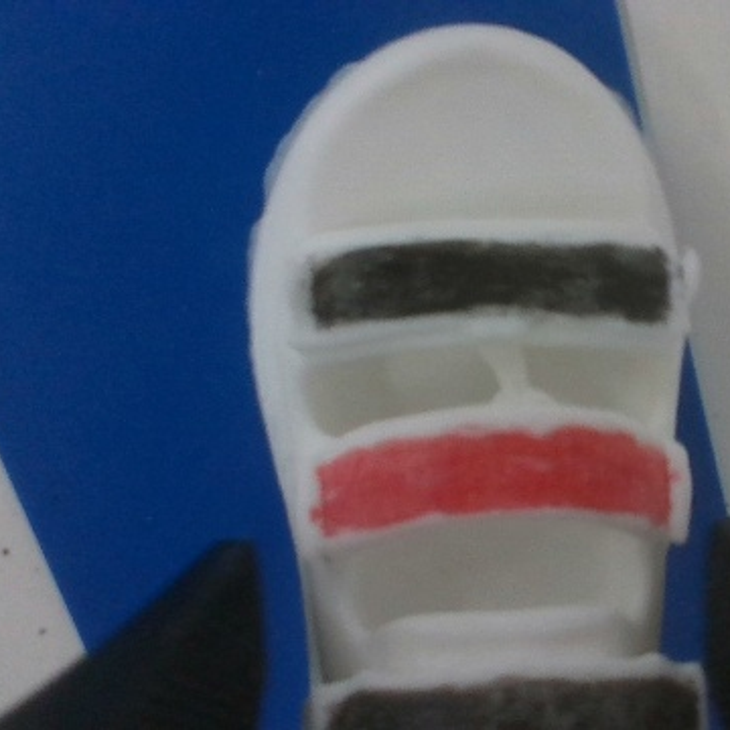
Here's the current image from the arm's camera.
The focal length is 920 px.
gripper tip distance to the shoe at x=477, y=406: 3 cm
